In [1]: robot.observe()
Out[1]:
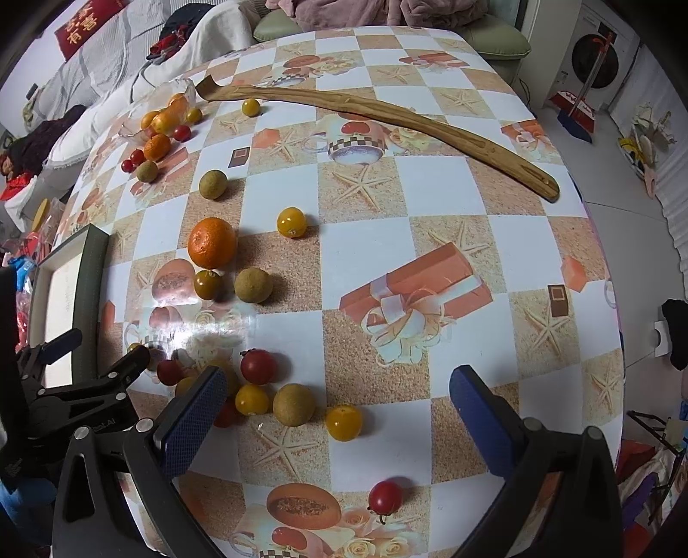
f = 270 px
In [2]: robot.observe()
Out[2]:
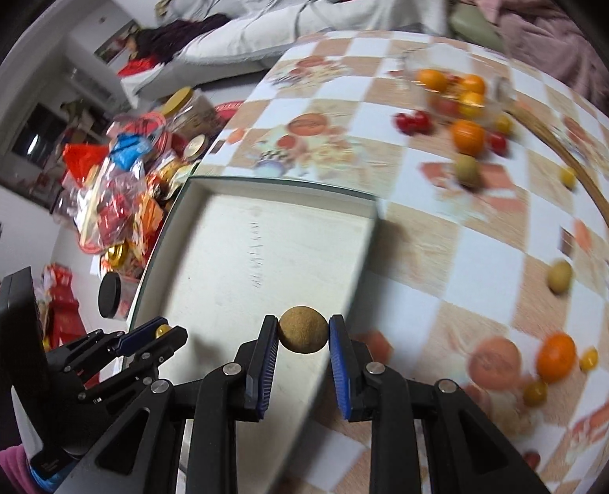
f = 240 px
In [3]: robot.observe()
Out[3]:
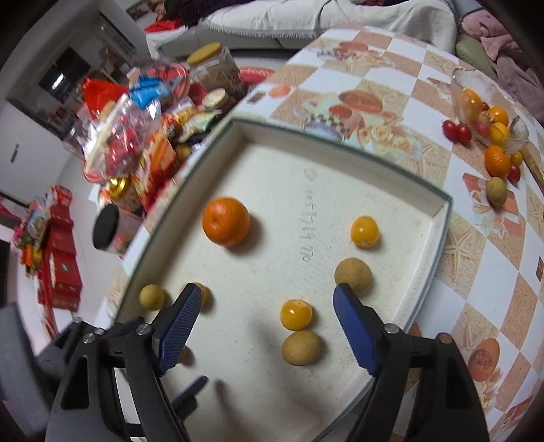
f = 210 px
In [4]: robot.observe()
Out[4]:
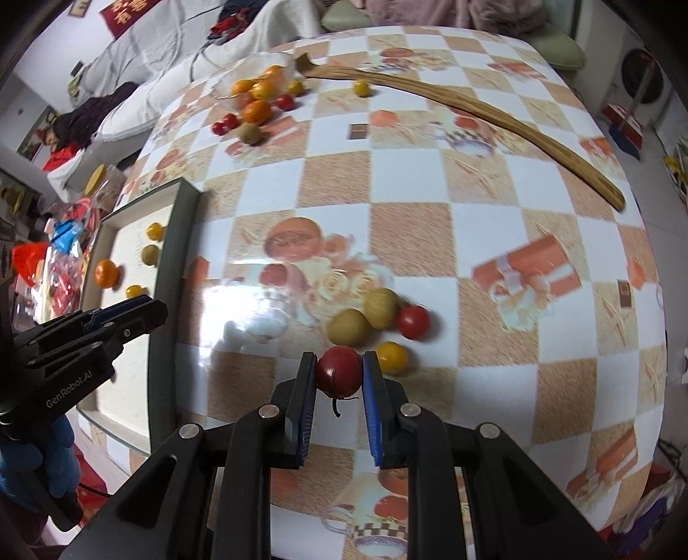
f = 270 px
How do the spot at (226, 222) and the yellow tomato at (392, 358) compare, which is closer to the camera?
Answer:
yellow tomato at (392, 358)
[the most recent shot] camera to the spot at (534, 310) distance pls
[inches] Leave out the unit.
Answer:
6.2
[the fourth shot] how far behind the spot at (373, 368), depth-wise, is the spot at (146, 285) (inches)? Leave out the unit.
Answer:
5.7
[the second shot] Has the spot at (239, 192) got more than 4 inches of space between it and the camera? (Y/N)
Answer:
Y
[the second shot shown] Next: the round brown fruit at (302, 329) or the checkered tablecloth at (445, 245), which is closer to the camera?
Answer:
round brown fruit
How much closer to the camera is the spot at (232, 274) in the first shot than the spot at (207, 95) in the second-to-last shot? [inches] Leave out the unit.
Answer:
11.2
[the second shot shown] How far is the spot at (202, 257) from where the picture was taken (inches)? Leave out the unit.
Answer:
9.4
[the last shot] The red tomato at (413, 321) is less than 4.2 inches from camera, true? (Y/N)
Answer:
N
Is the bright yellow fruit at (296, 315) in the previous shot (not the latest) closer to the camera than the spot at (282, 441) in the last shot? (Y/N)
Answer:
N
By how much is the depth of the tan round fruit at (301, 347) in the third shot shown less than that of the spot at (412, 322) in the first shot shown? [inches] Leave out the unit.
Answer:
1.9
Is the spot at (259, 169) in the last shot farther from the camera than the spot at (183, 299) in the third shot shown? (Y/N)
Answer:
Y
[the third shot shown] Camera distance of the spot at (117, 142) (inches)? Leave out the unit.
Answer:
16.2
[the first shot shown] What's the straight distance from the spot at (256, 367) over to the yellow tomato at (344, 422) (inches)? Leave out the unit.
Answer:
2.4
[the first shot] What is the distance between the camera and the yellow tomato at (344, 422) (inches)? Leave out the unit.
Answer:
5.4
